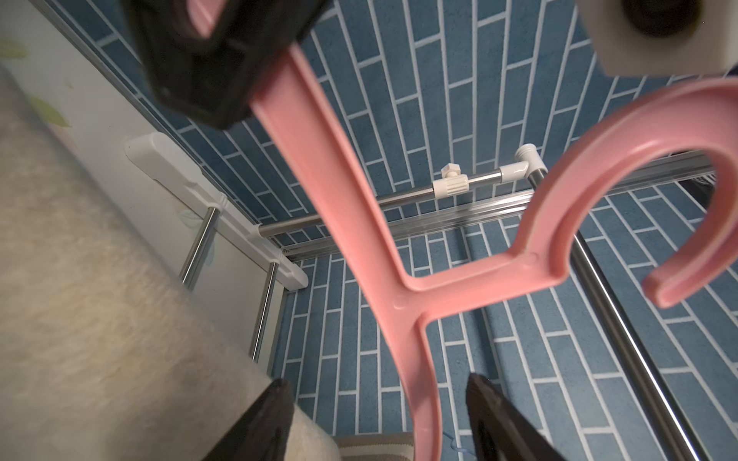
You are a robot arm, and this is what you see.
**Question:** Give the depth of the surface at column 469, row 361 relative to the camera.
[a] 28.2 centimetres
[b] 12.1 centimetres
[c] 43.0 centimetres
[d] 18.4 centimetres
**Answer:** [c]

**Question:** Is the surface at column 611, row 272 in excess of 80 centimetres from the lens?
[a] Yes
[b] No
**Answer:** [b]

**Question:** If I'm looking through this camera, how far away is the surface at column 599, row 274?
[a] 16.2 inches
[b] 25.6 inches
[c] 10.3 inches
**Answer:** [c]

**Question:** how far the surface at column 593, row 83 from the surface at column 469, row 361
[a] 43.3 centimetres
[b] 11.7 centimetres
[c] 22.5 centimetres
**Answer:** [a]

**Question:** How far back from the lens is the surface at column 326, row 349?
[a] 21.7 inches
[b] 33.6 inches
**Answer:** [a]

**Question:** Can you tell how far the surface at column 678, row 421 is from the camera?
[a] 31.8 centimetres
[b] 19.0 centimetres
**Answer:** [b]

